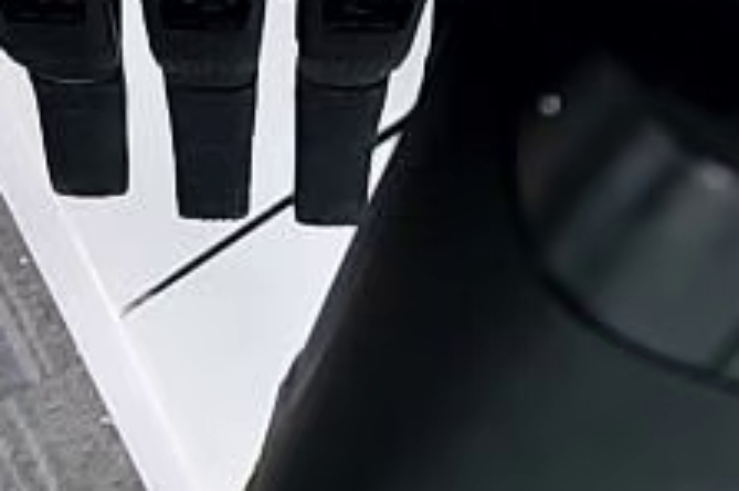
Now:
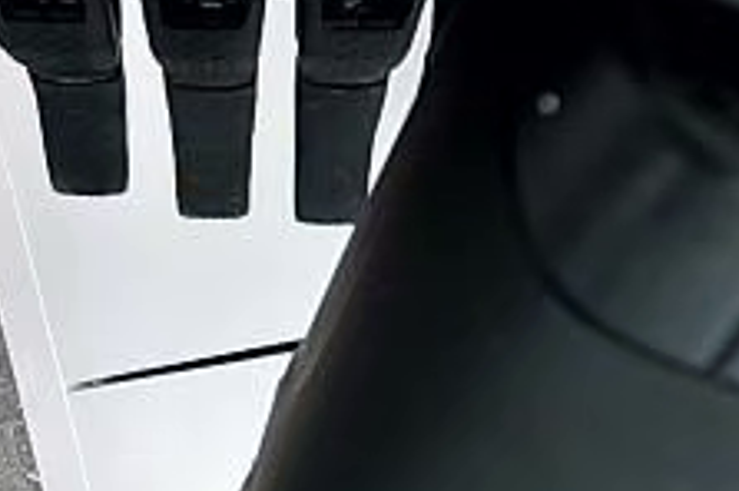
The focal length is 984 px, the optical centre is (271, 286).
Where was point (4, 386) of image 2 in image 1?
[57, 334]
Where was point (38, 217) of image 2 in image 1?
hidden
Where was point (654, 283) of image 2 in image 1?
on the gripper
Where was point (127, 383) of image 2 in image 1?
[174, 288]
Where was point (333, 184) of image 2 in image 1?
on the gripper
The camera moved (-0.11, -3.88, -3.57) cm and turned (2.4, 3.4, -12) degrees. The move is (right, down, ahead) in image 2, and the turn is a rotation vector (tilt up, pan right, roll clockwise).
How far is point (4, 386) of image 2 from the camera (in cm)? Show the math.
Same point in image 1: (57, 334)
Lens distortion: small
With the camera's turn undone = (57, 334) rotated by (-2.4, -3.4, 12) degrees = (-15, 324)
Parallax in y = 324 - 386 = -62 px
Pixels from centre = 324 - 286 = 38 px
Depth = (focal length * move down - pixels from centre * move ahead) / parallax = (984 * (-3.88) - 38 * (-3.57)) / (-62) = (-3817.92 - (-135.66)) / (-62) = -3682.26 / (-62) = 59.4 cm
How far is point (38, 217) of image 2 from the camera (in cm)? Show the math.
Same point in image 1: hidden, so can't triangulate
Estimated depth ~ 52.1 cm
